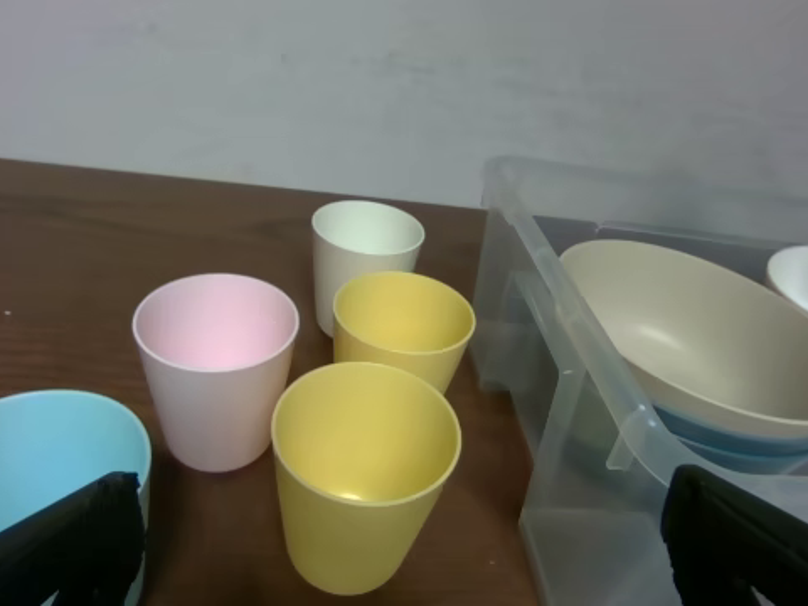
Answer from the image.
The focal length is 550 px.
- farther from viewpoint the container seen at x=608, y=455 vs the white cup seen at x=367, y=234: the white cup
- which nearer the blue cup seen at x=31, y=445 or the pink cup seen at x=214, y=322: the blue cup
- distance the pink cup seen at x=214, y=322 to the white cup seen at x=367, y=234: 13.7 centimetres
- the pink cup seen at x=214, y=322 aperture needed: 6.6 centimetres
